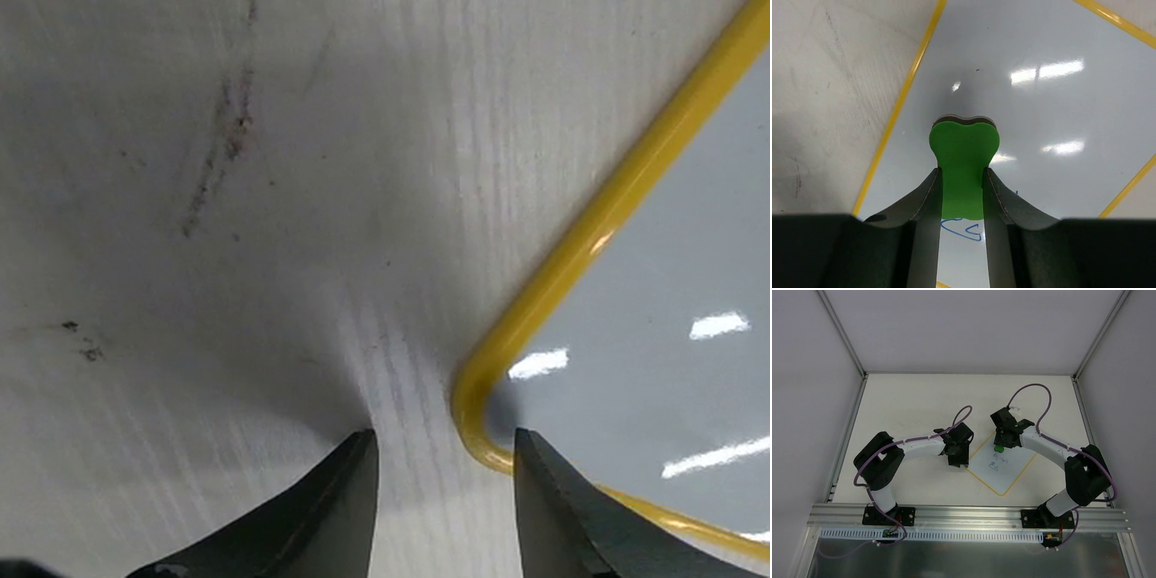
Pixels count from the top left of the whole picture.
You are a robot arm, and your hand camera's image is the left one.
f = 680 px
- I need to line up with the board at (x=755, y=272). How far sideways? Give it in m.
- Should be 0.070 m to the right.
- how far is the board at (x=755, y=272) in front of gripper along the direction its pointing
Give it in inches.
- 1.2 in more.
